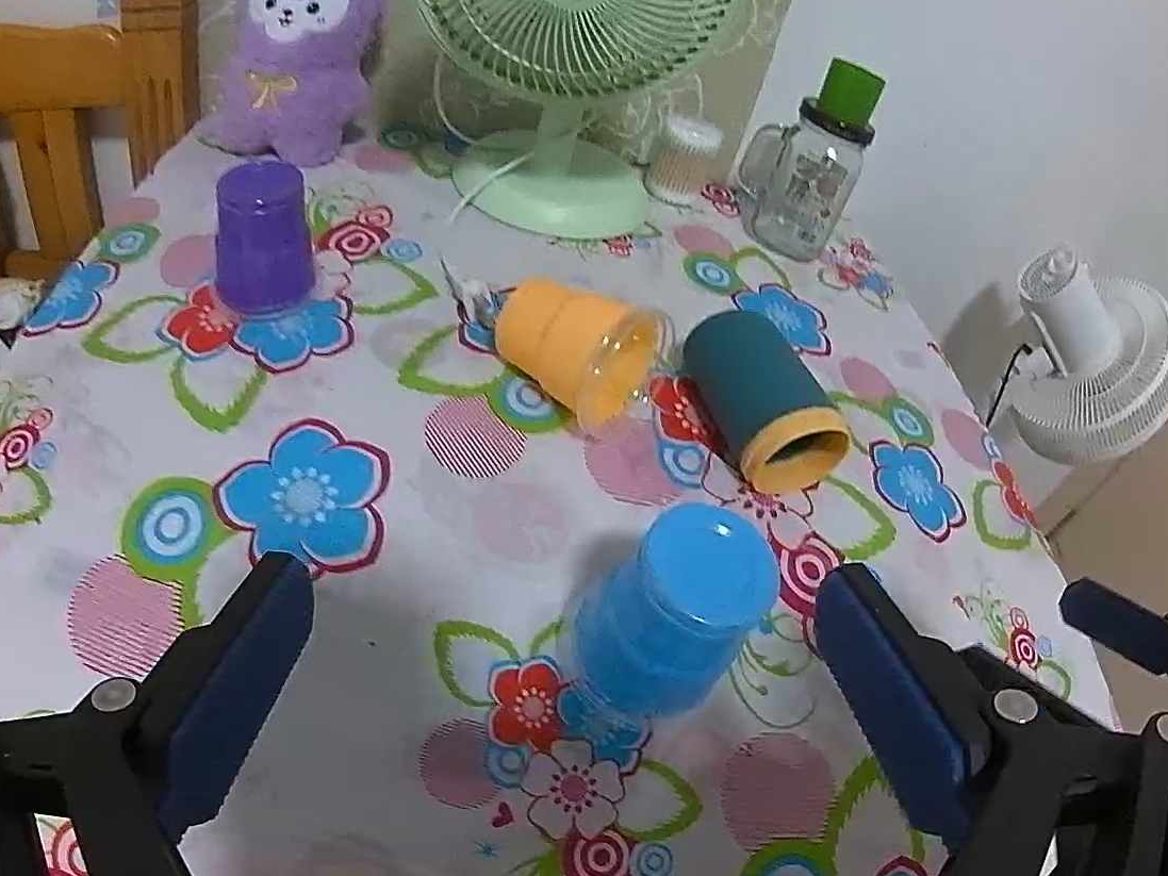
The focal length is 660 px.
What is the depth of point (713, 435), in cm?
38.7
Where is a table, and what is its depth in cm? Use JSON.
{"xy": [52, 486], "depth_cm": 25.3}
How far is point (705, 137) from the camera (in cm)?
56.6
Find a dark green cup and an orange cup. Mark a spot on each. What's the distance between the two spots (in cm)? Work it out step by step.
Dark green cup: pixel (766, 401), depth ~ 34.1 cm
Orange cup: pixel (579, 353), depth ~ 33.0 cm
Gap in the image plane ~ 10.4 cm
Depth gap = 34.1 - 33.0 = 1.1 cm
Straight-line distance = sqrt(gap in the image plane**2 + depth gap**2) = sqrt(10.4**2 + 1.1**2) = 10.5 cm
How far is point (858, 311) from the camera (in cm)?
54.2
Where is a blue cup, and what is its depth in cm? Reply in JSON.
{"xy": [664, 620], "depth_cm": 21.0}
